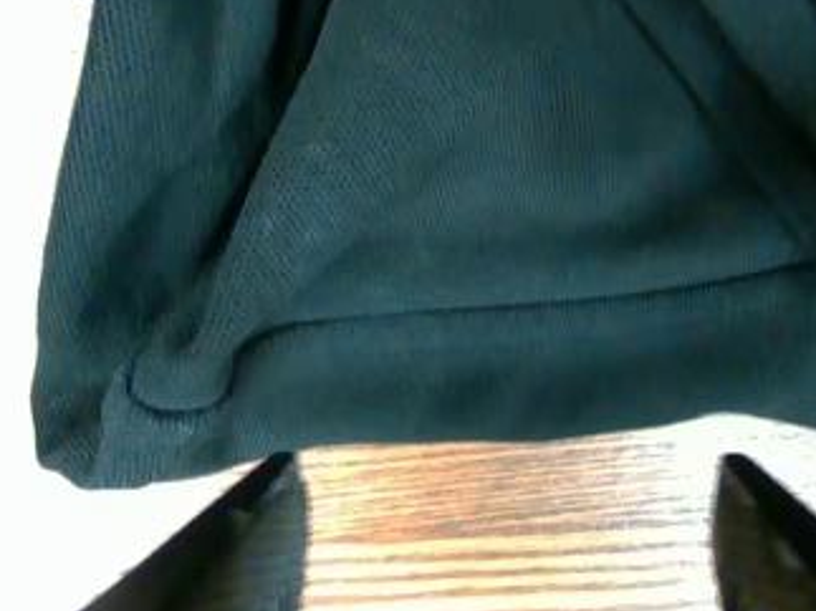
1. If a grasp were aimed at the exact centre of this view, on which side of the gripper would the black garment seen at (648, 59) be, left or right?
Right
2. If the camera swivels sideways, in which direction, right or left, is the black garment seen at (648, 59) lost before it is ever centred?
Left
